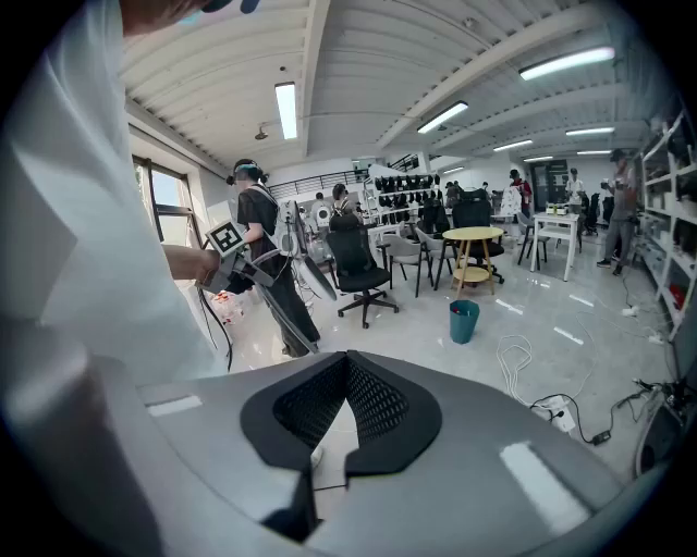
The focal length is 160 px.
Which is the far one, point x=245, y=283 or point x=303, y=350?
A: point x=303, y=350
B: point x=245, y=283
-> A
Point x=233, y=307 is less than 0.9 m from camera, true?
A: Yes
B: No
-> B
Which object lies further away from the lens, point x=292, y=196 or point x=401, y=258?
A: point x=292, y=196
B: point x=401, y=258
-> A
Estimate the distance that separates point x=292, y=196 and point x=303, y=350.
A: 8.53 m
B: 4.11 m
-> A
Let me know the depth of point x=454, y=150.
A: 1.84 m
B: 4.00 m
-> B
Depth estimate for point x=411, y=183, please.
A: 3.55 m
B: 9.75 m
C: 5.88 m
-> A
